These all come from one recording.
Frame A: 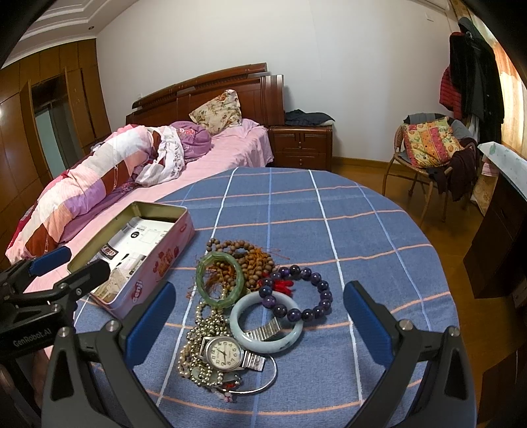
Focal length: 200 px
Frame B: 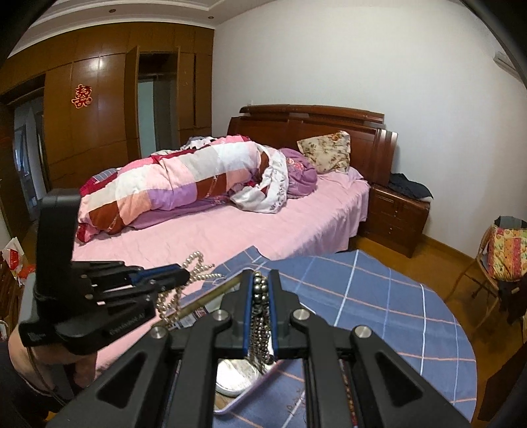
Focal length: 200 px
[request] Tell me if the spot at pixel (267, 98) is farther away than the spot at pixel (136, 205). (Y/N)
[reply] Y.
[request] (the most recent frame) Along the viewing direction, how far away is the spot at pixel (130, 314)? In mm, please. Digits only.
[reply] 111
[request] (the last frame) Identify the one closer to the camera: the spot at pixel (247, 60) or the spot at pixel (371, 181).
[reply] spot at pixel (371, 181)
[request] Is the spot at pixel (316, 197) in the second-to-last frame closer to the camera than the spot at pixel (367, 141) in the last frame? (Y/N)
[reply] Y.
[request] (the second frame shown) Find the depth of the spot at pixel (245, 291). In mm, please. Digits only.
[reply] 94
